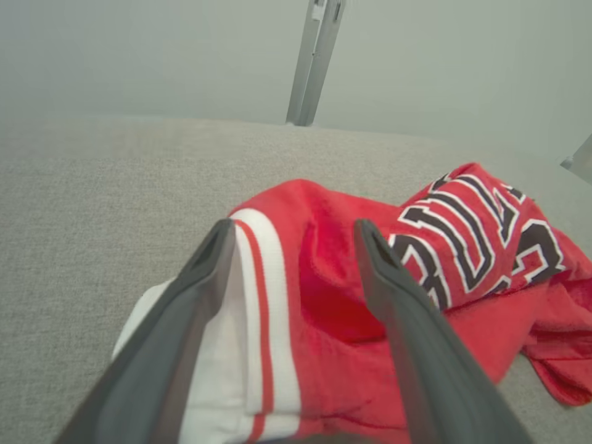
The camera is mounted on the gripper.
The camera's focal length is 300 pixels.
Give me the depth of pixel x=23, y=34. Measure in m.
0.463

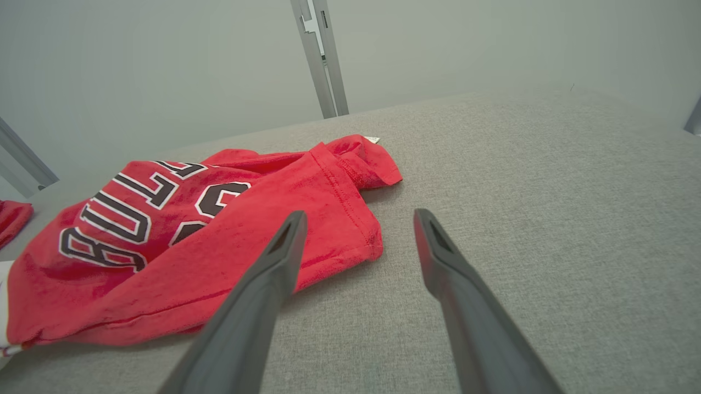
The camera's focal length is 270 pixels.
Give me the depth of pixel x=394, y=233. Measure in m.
0.222

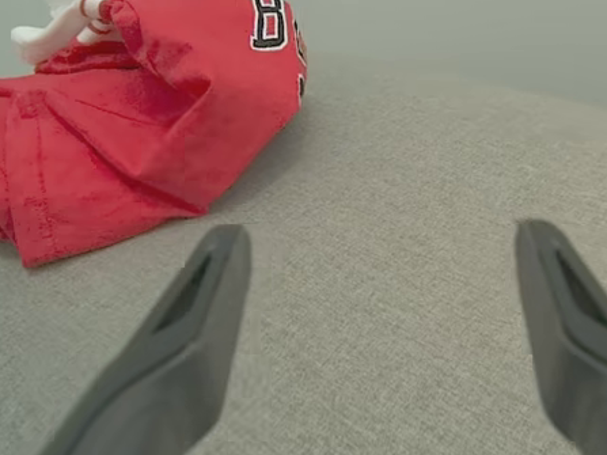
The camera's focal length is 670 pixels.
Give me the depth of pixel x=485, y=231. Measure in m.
0.337

